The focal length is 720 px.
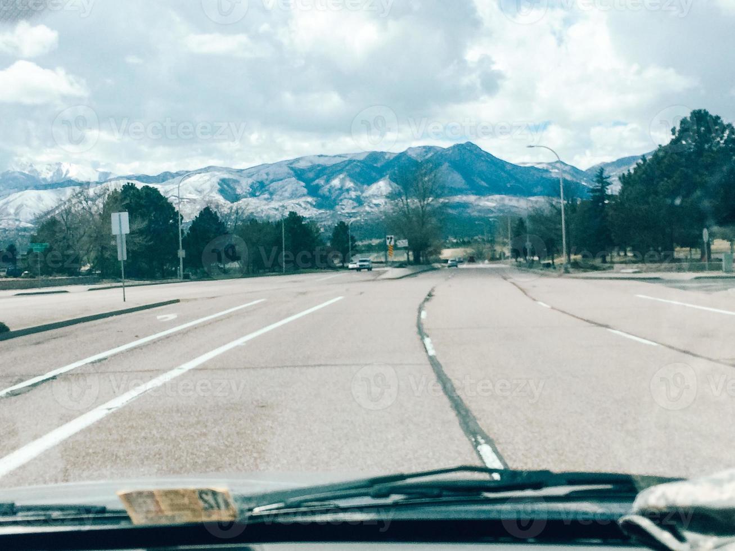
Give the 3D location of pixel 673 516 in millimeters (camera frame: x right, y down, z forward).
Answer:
(1020, 806, 2410)

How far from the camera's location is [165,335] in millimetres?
15219

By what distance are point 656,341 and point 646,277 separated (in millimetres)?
28839

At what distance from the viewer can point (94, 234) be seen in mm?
65250

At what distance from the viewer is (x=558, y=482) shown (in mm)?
3264

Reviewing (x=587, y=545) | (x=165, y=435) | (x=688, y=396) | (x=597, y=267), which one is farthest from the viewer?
(x=597, y=267)

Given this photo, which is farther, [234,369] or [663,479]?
[234,369]

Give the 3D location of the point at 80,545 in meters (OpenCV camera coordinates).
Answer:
(-1.17, 1.10, 2.95)

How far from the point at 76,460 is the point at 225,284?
145 feet

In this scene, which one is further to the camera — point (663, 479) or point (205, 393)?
point (205, 393)

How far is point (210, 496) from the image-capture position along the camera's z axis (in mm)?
2969

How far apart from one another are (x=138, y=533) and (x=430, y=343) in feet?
34.1

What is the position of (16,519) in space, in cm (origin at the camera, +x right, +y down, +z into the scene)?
(-148, 103, 305)

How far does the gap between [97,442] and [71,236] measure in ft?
227

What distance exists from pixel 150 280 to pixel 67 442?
61064mm

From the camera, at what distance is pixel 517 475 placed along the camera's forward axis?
135 inches

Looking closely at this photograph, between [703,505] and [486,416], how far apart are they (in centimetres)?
479

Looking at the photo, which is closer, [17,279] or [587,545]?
[587,545]

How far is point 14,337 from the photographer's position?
16.1 meters

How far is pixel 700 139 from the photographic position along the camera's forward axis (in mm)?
64438

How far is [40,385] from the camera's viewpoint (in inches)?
373

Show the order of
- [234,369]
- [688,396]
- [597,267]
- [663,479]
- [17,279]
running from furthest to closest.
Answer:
[597,267]
[17,279]
[234,369]
[688,396]
[663,479]

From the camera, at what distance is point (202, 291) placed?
37094 millimetres
